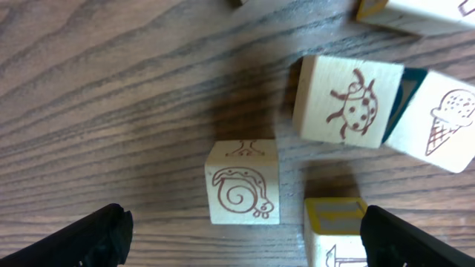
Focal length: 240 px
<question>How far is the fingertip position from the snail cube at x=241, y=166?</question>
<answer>The snail cube at x=241, y=166 is 21 mm away.</answer>
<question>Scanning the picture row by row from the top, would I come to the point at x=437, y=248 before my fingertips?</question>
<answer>No.</answer>
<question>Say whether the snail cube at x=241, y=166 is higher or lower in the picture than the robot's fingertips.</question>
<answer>In the picture, the snail cube at x=241, y=166 appears higher than the robot's fingertips.</answer>
